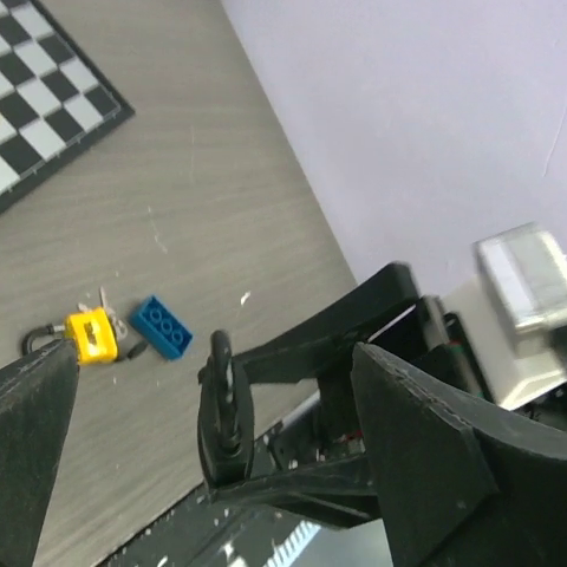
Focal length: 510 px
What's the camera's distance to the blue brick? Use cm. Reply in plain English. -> The camera sees the blue brick at a depth of 51.6 cm.
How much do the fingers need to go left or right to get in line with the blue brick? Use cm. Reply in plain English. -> Measured sideways from the fingers, the position of the blue brick is 6.5 cm to the left.
